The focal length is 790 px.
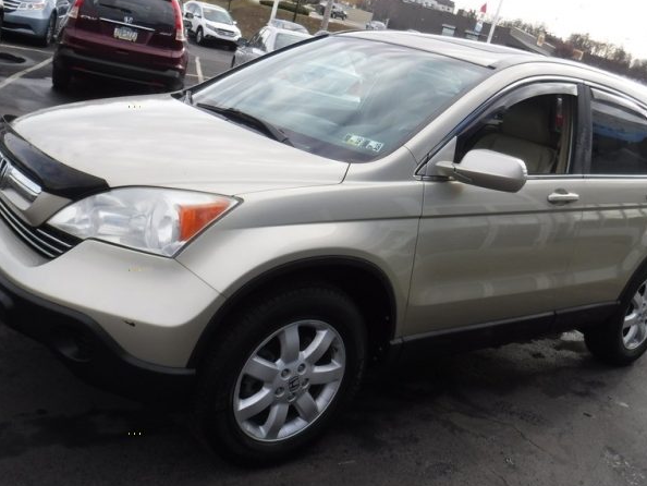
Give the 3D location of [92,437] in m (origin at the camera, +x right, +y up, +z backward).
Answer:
(-0.95, -0.80, -3.32)

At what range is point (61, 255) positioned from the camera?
9.67 feet

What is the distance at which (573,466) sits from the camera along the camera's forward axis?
3912 mm

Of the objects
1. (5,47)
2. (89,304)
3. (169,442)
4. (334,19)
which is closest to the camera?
(89,304)

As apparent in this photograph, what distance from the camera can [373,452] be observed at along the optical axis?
12.0 ft

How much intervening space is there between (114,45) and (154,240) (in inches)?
316

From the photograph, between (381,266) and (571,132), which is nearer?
(381,266)

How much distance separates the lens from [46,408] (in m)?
3.44

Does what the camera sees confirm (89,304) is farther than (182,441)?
No

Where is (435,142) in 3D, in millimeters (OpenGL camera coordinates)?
(496, 447, -3491)

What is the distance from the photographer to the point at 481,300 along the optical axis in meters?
3.86

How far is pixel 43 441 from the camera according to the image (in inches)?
126

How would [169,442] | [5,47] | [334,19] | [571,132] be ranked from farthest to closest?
[334,19] → [5,47] → [571,132] → [169,442]

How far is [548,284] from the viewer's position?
166 inches

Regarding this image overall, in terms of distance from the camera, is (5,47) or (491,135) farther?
(5,47)

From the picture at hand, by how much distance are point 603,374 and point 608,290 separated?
0.80 m

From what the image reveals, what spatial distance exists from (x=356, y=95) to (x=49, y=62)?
37.9 ft

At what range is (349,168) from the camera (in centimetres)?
328

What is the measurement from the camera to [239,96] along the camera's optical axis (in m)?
4.11

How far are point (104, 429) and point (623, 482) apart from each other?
2.46 meters

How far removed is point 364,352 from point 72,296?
1.26 meters

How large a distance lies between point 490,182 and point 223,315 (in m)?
1.29

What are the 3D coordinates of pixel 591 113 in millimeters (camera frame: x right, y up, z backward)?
(1503, 722, -4373)
